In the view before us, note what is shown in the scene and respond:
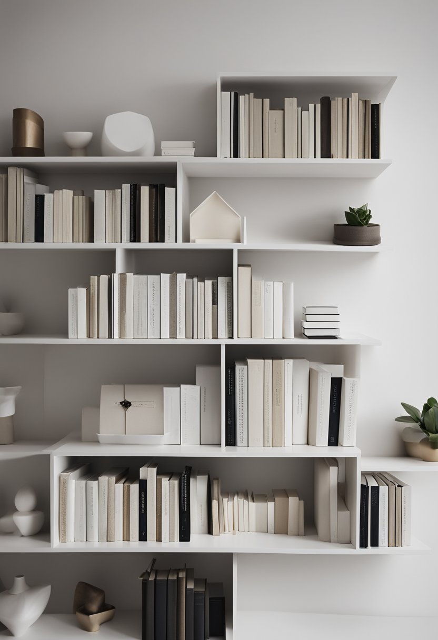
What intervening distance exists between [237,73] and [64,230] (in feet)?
2.81

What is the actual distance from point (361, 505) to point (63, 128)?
1.85 m

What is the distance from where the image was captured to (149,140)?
2076 millimetres

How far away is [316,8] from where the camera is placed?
2.24 m

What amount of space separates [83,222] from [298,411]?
42.0 inches

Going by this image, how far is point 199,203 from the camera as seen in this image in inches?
89.6

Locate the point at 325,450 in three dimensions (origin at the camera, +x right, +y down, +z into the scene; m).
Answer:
(0.38, 0.47, 2.01)

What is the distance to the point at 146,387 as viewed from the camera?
6.99 ft

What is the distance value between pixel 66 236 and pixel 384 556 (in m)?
1.76

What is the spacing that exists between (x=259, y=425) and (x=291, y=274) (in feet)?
2.05

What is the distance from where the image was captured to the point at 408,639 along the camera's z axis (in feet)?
6.78

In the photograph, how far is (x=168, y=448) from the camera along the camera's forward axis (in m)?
2.05

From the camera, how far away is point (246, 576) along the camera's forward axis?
2260 mm

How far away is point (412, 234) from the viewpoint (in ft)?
7.41

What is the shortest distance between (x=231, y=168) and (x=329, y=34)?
2.33 feet

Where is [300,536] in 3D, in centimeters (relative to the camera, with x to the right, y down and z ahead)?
(30, 81, 210)

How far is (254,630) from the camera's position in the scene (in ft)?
6.93

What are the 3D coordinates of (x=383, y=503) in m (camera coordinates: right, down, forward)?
(0.59, 0.66, 2.03)
